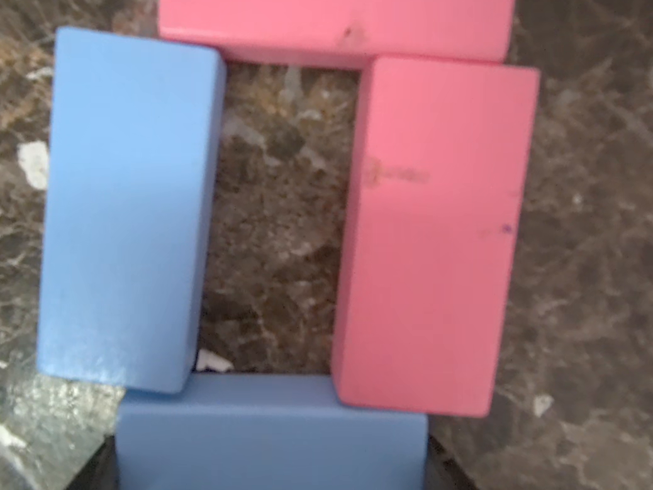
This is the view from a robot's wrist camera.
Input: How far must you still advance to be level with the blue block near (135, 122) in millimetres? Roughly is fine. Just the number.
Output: 12
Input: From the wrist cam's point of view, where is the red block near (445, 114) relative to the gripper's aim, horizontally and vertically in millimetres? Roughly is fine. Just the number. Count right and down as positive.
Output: [30, -70]
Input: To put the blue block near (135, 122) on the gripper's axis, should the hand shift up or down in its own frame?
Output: up
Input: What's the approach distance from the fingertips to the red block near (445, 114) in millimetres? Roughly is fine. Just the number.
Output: 11
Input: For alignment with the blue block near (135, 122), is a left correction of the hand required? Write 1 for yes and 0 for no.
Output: 1
